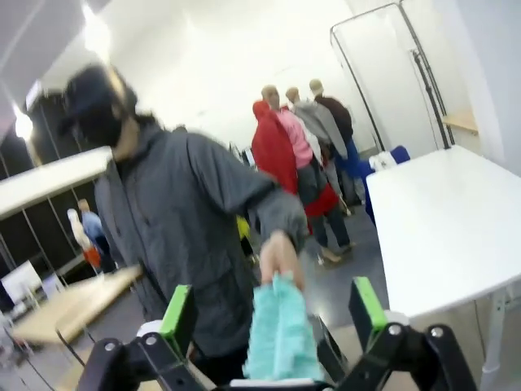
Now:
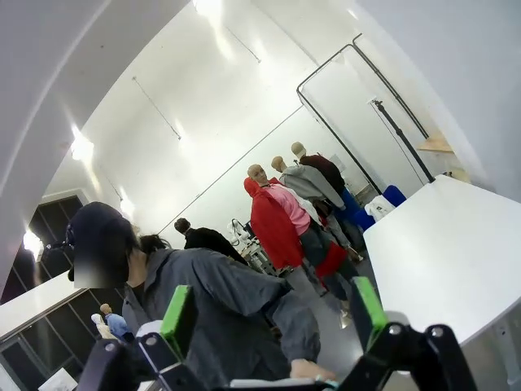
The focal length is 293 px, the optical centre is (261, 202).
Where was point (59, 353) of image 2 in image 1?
[28, 247]
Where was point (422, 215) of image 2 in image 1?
[433, 173]
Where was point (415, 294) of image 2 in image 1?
[418, 239]
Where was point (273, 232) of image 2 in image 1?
[273, 157]
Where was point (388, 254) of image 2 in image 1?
[392, 199]
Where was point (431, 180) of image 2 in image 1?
[446, 147]
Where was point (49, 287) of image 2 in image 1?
[31, 178]
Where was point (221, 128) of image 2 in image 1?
[241, 50]
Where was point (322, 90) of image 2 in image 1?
[355, 37]
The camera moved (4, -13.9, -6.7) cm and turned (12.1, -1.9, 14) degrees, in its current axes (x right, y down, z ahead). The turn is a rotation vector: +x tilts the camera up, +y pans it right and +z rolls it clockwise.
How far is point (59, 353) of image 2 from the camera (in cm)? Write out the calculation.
In image 1: (28, 247)
Lens distortion: too large to triangulate
Estimated depth ≈ 454.1 cm
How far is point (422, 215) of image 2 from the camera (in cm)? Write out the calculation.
In image 1: (433, 173)
Lens distortion: too large to triangulate
Estimated depth ≈ 125.0 cm
